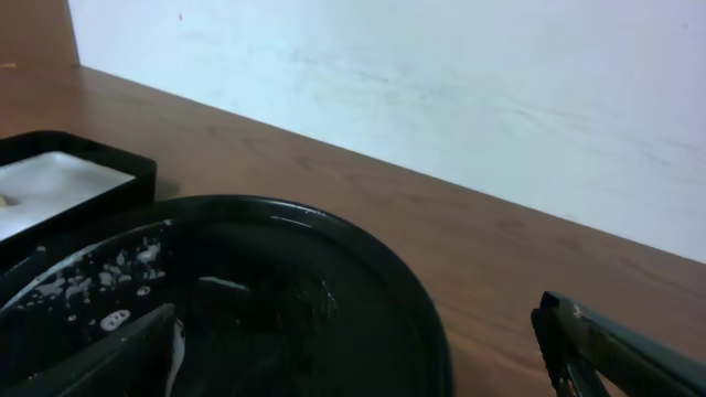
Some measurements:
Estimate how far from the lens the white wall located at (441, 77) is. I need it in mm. 551 millimetres
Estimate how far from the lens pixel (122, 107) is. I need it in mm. 680 millimetres
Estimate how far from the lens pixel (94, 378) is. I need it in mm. 65 millimetres
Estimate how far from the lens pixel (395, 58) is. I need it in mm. 569 millimetres
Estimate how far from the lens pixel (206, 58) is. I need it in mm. 723 millimetres
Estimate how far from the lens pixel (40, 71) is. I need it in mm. 793 millimetres
